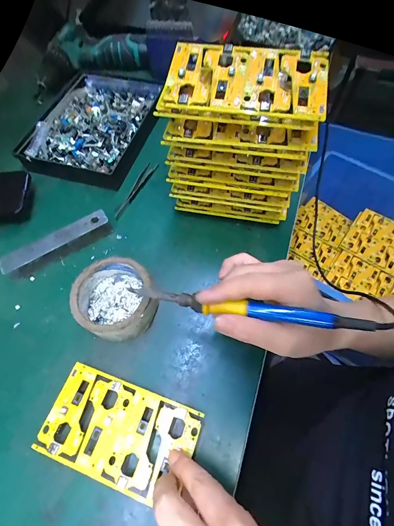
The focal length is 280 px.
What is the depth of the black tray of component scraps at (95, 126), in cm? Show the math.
Edge pixels: (13, 155), (160, 86)
Actual size ≈ 27.0 cm
Size in pixels = √((160 - 13)² + (155 - 86)²) = 162 px
Depth = focal length · actual size / size in pixels = 280 · 27.0 / 162 = 46.7 cm
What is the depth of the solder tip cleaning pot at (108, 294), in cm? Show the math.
Edge pixels: (69, 302), (159, 302)
Actual size ≈ 10.1 cm
Size in pixels = 159 - 69 = 90 px
Depth = focal length · actual size / size in pixels = 280 · 10.1 / 90 = 31.4 cm
